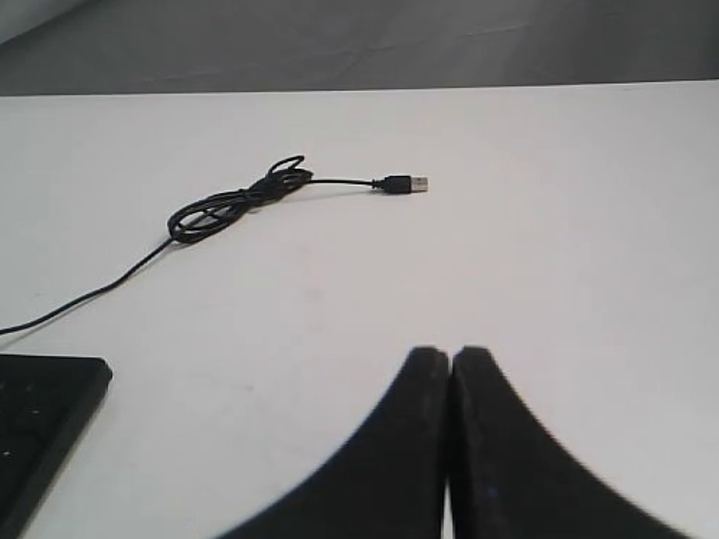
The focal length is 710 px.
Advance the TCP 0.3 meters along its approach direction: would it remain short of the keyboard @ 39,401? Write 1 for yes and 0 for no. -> 0
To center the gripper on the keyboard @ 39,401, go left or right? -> Hmm, left.
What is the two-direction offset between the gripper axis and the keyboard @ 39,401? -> You'd move 0.182 meters left and 0.111 meters down.
